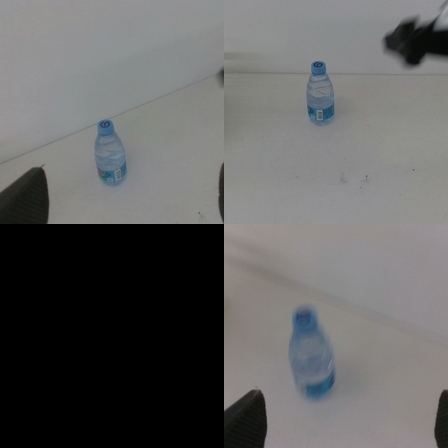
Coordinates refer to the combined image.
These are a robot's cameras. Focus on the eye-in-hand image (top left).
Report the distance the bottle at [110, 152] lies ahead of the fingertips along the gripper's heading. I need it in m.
about 0.392 m
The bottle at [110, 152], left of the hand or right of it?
left
